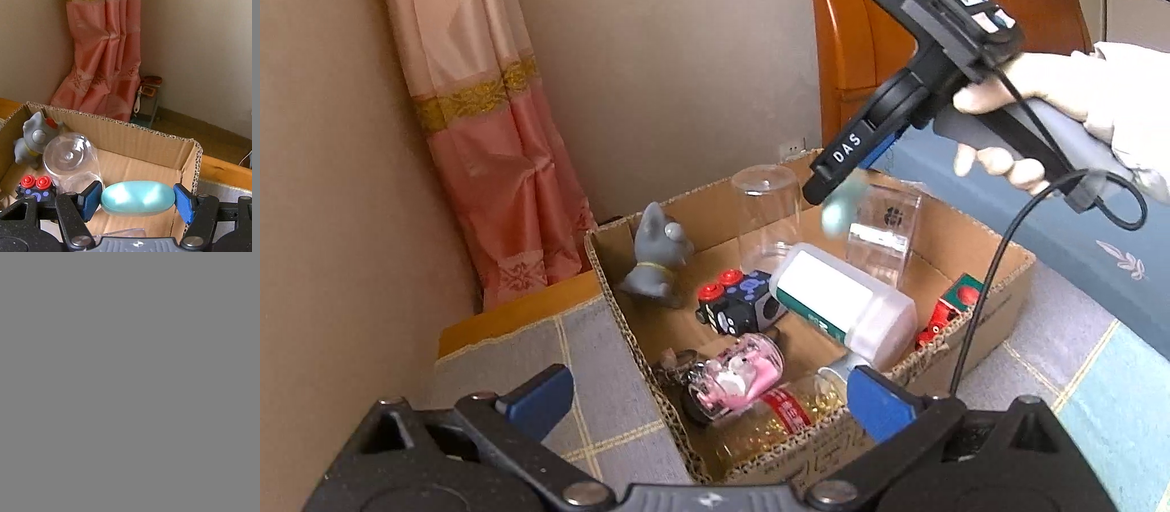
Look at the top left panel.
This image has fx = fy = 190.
length of the teal oval case seen at (138, 198) (m): 0.05
